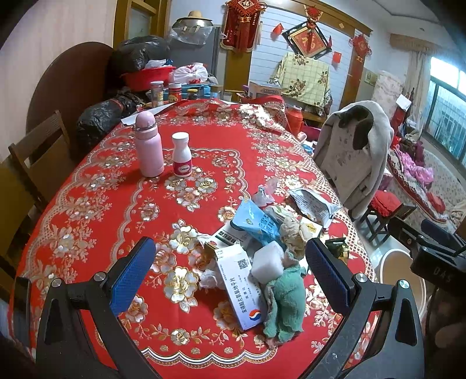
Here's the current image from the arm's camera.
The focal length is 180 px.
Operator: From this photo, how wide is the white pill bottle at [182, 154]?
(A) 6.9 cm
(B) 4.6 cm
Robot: (B) 4.6 cm
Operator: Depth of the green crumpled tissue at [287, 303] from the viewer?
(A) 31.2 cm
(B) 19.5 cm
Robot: (B) 19.5 cm
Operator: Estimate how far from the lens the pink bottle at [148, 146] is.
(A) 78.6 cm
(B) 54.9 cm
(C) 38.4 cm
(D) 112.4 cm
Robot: (C) 38.4 cm
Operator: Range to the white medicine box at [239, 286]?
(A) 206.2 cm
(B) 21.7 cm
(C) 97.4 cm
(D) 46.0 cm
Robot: (B) 21.7 cm
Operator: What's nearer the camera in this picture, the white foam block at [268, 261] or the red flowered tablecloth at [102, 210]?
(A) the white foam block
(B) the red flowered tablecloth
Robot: (A) the white foam block
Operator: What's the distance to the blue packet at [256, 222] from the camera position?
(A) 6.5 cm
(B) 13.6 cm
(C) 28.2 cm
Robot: (C) 28.2 cm
